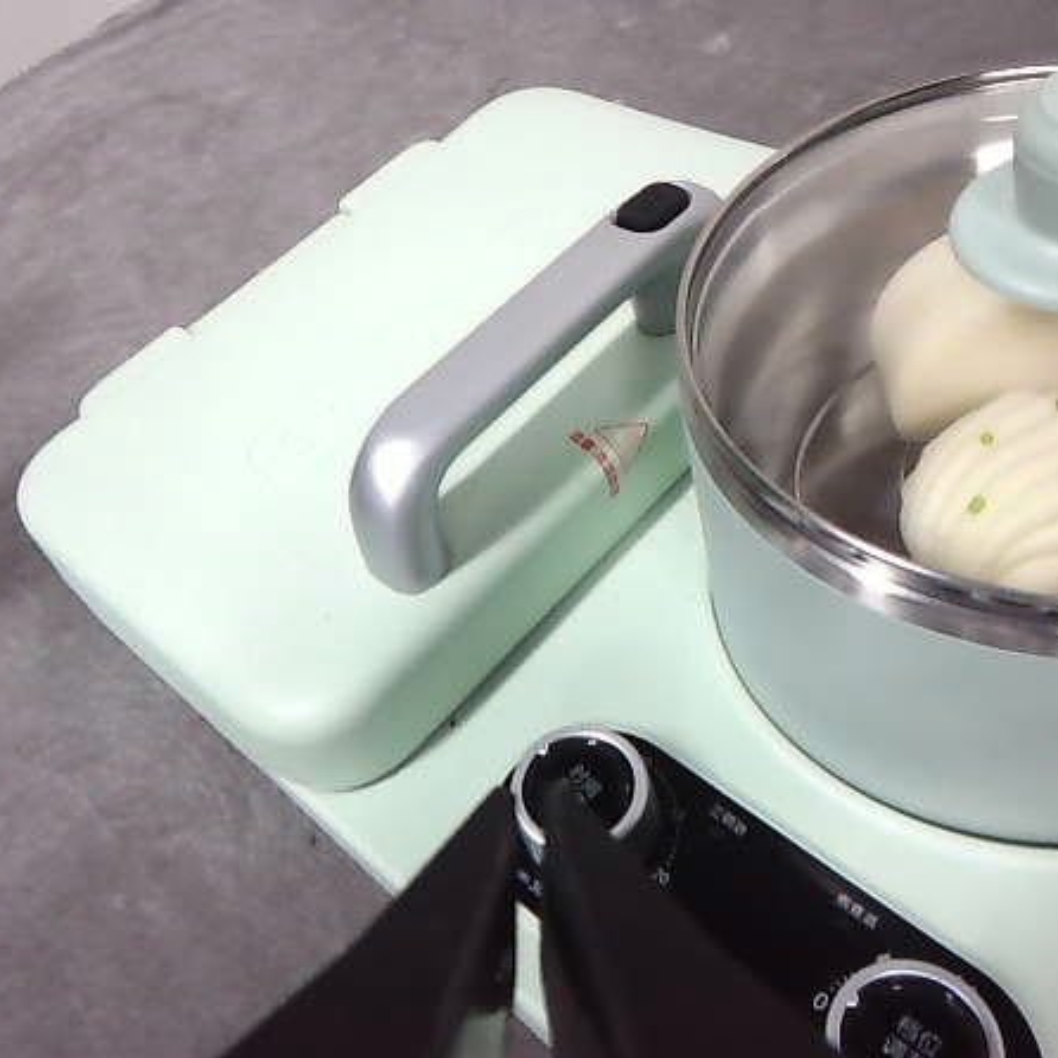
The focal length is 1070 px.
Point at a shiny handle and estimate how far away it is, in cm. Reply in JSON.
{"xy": [506, 392], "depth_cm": 26.4}
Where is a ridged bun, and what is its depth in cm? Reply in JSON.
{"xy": [1047, 494], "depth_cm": 21.6}
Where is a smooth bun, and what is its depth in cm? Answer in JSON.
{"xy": [933, 333], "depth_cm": 25.0}
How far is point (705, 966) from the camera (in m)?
0.082
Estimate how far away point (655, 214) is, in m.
0.284
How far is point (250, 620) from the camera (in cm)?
28.4
